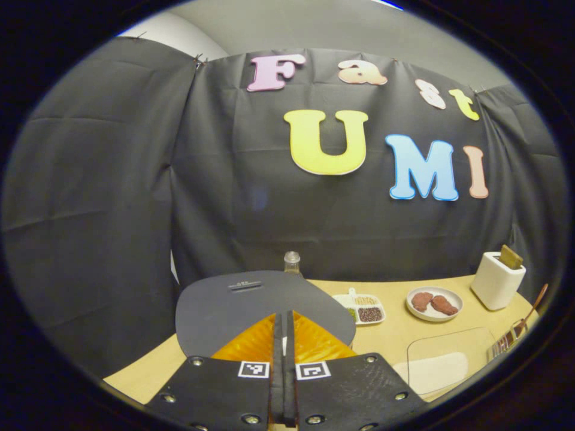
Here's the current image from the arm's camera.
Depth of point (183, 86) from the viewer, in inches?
Approximately 28.9 in.
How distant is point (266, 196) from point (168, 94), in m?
Roughly 0.850 m in a straight line.
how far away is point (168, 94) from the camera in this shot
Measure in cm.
About 66.1 cm from the camera.
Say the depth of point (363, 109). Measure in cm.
Roughly 68.9 cm from the viewpoint.
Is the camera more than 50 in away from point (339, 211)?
No.
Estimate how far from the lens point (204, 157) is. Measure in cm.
Point (204, 157) sits about 78.2 cm away.
